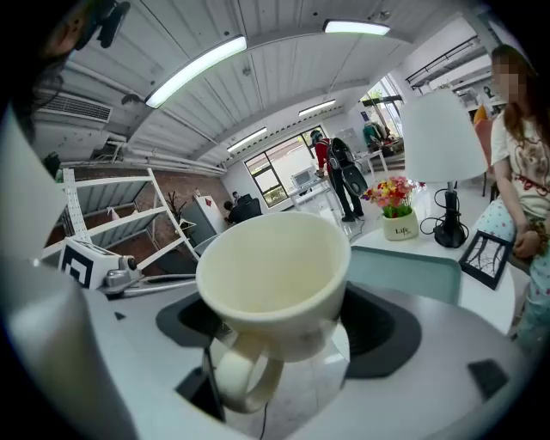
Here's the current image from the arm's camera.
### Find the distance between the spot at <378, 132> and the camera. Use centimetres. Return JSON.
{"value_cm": 381.1}

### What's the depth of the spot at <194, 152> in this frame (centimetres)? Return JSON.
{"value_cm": 283.2}

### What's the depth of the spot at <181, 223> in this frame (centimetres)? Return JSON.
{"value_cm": 162.8}

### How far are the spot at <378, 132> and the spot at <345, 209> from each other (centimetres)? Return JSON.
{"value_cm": 479.4}

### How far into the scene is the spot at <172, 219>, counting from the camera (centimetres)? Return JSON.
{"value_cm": 128.5}

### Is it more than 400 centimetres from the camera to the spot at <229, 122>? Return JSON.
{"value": false}

